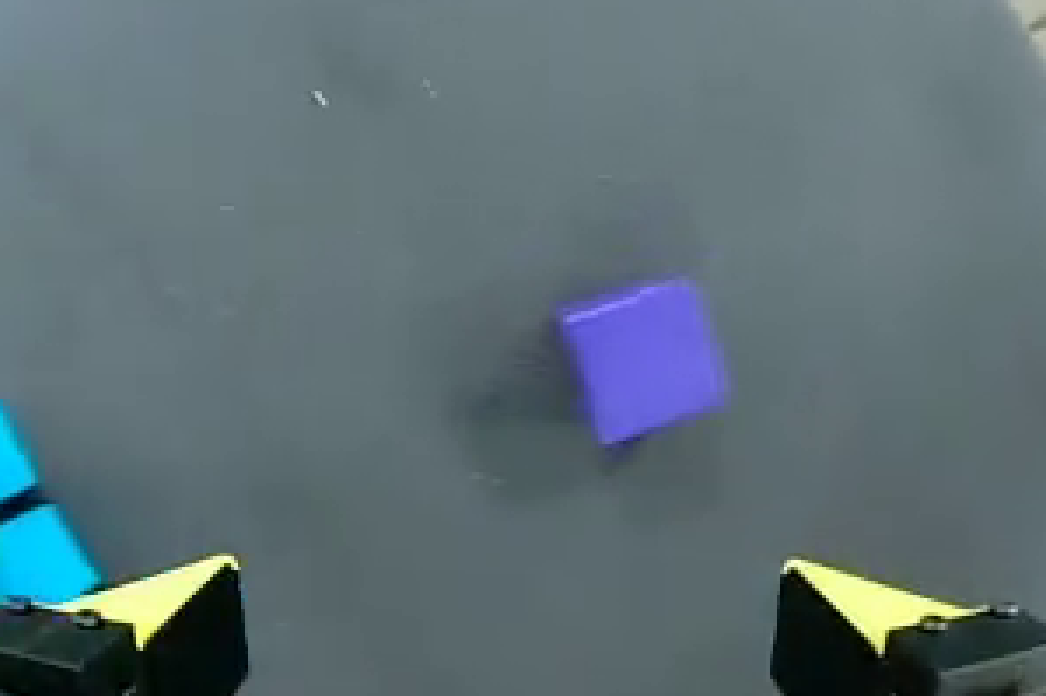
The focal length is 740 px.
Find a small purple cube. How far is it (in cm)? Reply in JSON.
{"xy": [648, 354], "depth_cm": 15.5}
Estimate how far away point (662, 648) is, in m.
0.187
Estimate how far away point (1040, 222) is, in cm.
18.1
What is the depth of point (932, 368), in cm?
18.3
